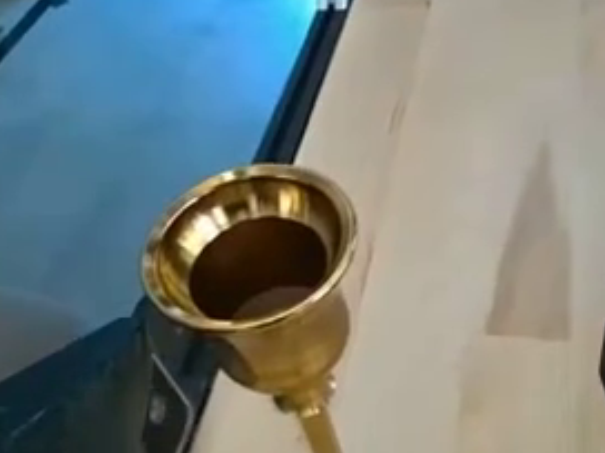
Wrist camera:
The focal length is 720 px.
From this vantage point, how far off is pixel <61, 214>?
Somewhere near 167.6 cm.
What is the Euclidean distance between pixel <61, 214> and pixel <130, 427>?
Just about 166.7 cm.
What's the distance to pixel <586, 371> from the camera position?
I'd say 25.5 cm.
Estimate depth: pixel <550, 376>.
I'd estimate 25.8 cm.
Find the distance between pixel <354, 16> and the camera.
It's about 45.6 cm away.
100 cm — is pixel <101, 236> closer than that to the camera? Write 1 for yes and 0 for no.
0
